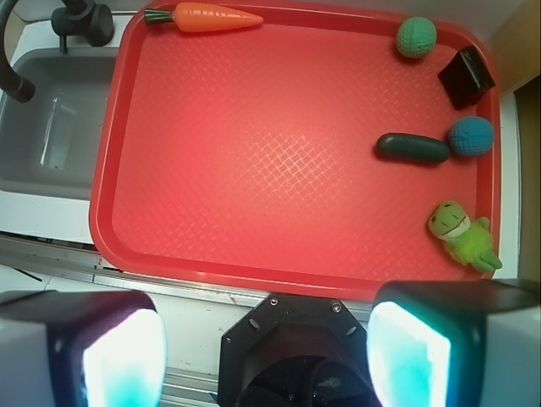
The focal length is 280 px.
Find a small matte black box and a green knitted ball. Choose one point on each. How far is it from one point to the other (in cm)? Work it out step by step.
Small matte black box: pixel (467, 78), depth ≈ 25.9 cm
Green knitted ball: pixel (416, 37), depth ≈ 26.6 cm
Offset across the image ≈ 6.5 cm
Depth offset = 26.6 − 25.9 = 0.7 cm
Total distance = √(offset across the image² + depth offset²) = √(6.5² + 0.7²) = 6.5 cm
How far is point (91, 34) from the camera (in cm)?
30.3
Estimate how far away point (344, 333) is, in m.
0.257
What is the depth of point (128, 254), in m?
0.286
